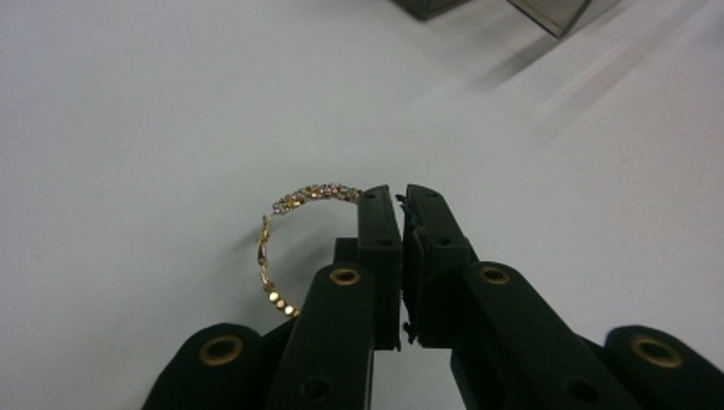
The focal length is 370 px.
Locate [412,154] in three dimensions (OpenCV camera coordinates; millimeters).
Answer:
(22, -23, 166)

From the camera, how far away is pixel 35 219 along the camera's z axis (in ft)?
0.44

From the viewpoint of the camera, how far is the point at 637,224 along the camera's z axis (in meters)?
0.16

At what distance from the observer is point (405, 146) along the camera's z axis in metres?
0.17

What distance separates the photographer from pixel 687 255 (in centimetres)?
15.4

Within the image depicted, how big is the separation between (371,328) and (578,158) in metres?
0.16

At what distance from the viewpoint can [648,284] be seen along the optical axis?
145 mm

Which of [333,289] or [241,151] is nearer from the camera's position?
[333,289]

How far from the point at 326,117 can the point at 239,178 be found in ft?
0.16

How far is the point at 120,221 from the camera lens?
0.448 feet

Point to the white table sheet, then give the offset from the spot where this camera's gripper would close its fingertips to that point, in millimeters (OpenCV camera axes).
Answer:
[173,103], offset (-95, -54, 54)

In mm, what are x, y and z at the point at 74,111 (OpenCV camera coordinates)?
(-125, -41, 160)

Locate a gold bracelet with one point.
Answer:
(292, 205)

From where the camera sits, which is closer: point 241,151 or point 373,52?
point 241,151

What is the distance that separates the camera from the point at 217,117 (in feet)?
0.55

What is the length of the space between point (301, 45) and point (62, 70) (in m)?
0.11

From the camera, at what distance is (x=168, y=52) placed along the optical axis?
0.18 m

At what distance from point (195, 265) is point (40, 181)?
0.07 m

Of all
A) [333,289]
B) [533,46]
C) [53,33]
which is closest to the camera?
[333,289]
